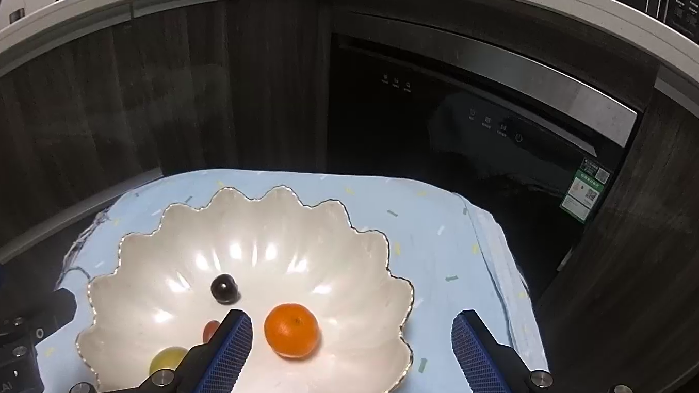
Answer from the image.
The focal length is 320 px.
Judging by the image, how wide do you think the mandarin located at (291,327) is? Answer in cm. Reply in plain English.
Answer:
Approximately 4.5 centimeters.
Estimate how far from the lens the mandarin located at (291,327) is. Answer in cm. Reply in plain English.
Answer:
Close to 24.3 centimeters.
